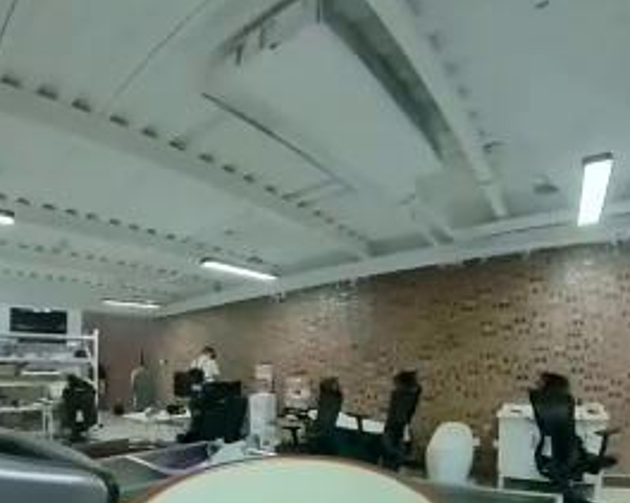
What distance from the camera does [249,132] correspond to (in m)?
2.664

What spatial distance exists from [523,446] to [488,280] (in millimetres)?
1827

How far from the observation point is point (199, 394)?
298.6 centimetres

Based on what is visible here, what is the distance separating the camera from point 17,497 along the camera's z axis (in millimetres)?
91

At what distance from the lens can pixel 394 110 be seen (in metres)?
1.965

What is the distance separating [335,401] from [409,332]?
4.762 ft

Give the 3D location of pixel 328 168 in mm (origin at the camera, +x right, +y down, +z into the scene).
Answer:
(93, -588, 2620)

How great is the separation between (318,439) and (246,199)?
2.476 m

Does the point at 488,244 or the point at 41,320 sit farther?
the point at 41,320

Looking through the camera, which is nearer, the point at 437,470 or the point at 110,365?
the point at 437,470

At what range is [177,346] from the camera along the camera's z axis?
652.7cm

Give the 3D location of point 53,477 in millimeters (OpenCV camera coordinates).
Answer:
(-106, 84, 104)

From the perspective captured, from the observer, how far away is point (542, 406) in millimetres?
2421

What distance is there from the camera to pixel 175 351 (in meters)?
6.514

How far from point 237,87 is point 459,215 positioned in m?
2.811

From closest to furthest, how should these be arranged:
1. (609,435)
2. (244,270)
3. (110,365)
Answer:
1. (609,435)
2. (244,270)
3. (110,365)

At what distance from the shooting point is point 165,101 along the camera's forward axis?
2.248 meters

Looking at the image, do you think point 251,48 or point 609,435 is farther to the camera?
point 609,435

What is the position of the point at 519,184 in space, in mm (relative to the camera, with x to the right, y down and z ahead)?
(1875, -690, 3258)

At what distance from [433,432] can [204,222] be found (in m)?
3.614

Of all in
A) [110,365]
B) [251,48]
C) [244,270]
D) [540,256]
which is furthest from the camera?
[110,365]

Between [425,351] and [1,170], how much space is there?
4712mm

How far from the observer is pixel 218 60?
74.72 inches
